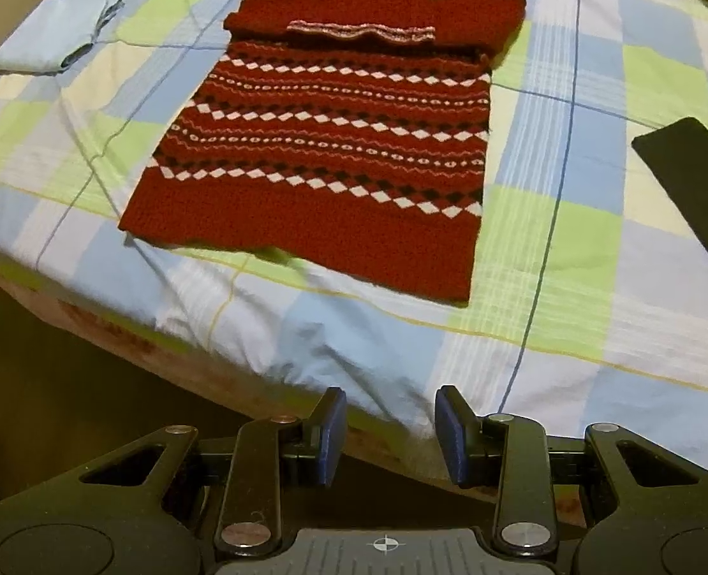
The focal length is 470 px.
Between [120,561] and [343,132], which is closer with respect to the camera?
[120,561]

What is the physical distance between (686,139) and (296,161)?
0.50 m

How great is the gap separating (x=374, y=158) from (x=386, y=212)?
7.4cm

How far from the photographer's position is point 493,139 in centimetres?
51.3

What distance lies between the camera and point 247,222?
49.3cm

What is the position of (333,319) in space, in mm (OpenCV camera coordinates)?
(-19, 30, 438)

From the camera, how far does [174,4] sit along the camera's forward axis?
2.452ft

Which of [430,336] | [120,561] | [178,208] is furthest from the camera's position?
[178,208]

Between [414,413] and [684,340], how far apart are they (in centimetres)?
27.7

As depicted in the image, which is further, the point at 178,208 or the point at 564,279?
the point at 178,208

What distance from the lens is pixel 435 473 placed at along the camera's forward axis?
0.43 metres

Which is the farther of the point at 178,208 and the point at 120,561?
the point at 178,208

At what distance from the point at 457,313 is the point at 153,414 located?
0.85m

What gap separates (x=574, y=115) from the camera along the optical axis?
0.52 metres

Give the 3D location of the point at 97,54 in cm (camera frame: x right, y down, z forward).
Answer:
(-48.4, -42.7, 71.2)

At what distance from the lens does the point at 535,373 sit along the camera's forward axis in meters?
0.39

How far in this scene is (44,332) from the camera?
113.7cm

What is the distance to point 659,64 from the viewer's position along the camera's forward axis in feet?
1.79

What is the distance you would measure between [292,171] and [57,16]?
29.90 inches

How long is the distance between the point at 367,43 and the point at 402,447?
0.52m

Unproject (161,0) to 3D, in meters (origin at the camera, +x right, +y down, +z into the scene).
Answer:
(-0.392, -0.564, 0.762)

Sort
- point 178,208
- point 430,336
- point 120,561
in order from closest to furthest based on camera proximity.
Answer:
1. point 120,561
2. point 430,336
3. point 178,208

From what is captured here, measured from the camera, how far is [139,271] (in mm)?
495
